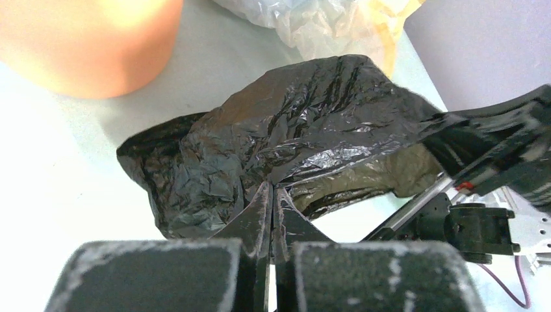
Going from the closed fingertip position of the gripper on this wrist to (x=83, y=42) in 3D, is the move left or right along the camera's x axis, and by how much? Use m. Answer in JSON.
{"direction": "left", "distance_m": 0.168}

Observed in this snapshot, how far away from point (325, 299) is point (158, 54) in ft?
1.220

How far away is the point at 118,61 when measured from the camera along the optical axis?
0.290m

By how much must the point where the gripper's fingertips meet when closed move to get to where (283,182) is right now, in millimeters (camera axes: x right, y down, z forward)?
(5, -4, 0)

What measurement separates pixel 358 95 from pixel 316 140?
0.196 feet

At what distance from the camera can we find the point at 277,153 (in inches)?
6.44

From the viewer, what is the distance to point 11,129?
1.058 ft

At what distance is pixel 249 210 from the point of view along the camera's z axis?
103 mm

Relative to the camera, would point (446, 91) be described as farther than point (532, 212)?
Yes

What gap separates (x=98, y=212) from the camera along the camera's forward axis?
338mm

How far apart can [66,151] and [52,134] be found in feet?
0.086

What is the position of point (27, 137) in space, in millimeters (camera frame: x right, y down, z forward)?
(-295, -23, 327)

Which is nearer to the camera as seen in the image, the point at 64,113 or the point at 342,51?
the point at 64,113

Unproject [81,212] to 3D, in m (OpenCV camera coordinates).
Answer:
(-0.234, 0.067, 0.331)

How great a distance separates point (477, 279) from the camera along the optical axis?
57.0cm

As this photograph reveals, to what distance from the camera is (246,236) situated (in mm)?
79

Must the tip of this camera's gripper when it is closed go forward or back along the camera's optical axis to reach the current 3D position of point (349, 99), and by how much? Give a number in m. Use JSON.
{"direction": "forward", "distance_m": 0.050}

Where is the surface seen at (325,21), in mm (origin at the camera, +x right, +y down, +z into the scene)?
(87, -243, 496)

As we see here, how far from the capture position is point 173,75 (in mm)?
414

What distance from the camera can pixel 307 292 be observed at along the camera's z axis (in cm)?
3.1

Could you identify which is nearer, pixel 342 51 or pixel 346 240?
pixel 346 240

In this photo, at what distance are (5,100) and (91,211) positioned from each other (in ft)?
0.538

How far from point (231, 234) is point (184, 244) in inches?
1.91

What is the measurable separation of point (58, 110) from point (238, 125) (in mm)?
301

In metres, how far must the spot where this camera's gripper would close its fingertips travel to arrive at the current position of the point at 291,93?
0.077

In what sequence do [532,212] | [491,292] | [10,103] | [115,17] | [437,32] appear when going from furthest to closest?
[437,32] → [491,292] → [532,212] → [10,103] → [115,17]

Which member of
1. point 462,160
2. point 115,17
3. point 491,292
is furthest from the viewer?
point 491,292
